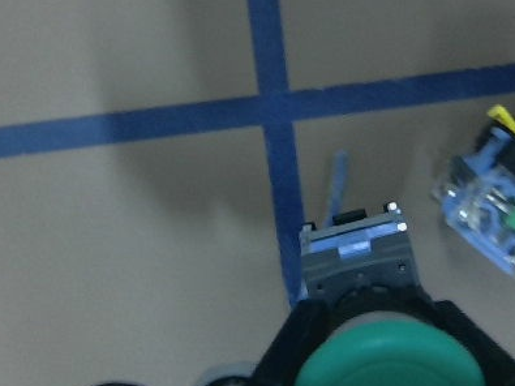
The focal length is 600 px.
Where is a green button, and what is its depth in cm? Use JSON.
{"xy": [387, 372], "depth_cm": 10.9}
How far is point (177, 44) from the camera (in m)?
0.191
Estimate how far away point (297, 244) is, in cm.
20.3
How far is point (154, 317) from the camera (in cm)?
20.4
